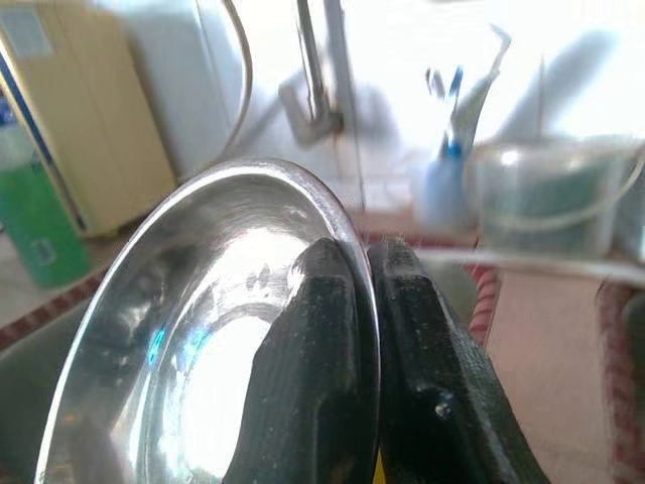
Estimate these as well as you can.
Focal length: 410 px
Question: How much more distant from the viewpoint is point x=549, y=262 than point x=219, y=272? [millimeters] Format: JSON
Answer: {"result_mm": 142}

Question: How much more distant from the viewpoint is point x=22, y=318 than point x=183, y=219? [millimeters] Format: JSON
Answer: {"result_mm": 232}

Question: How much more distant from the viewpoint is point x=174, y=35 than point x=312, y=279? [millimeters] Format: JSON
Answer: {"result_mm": 464}

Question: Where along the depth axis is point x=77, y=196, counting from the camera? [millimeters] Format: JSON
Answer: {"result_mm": 487}

